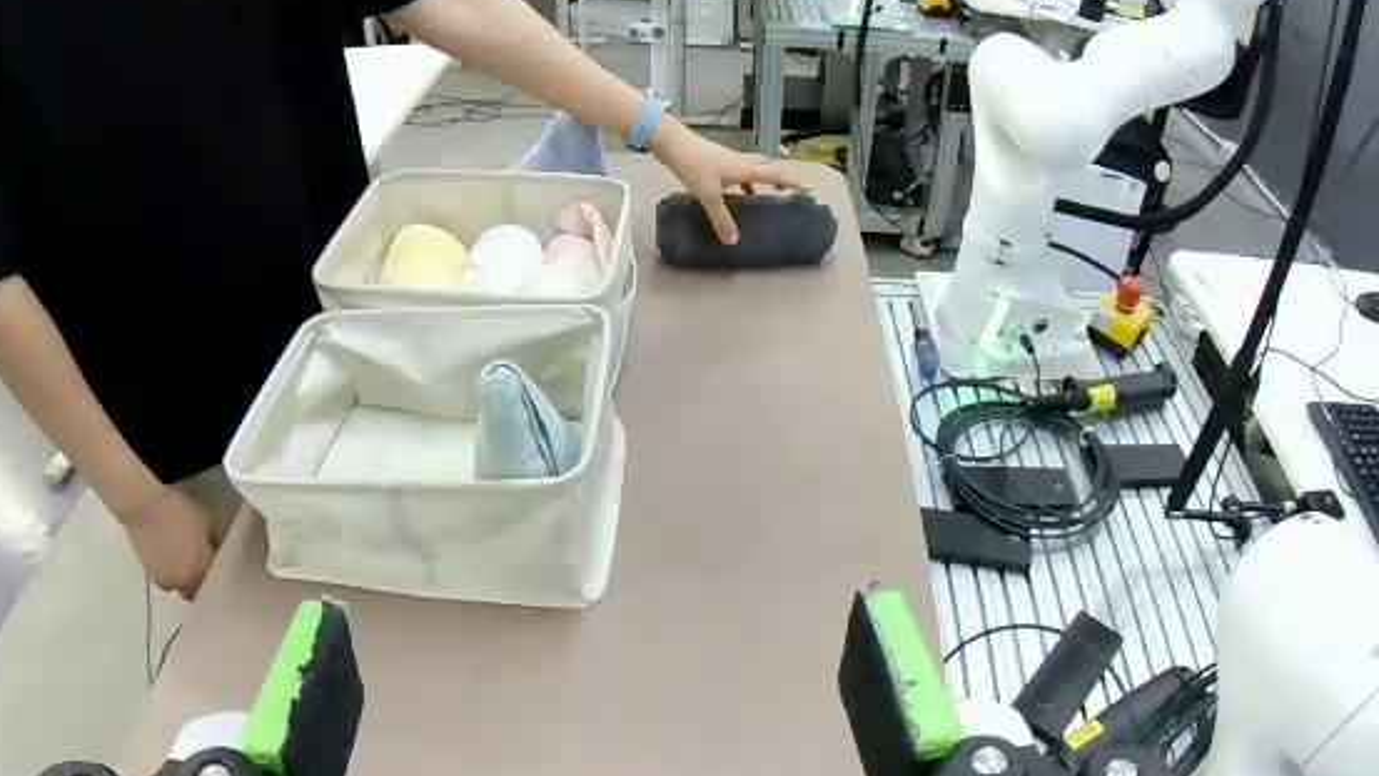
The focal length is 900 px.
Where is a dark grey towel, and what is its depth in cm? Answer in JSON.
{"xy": [789, 233], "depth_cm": 100.5}
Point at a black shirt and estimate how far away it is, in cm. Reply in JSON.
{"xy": [113, 103], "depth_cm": 65.0}
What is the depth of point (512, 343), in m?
0.781
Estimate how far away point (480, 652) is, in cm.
65.3
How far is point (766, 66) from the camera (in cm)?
243.9
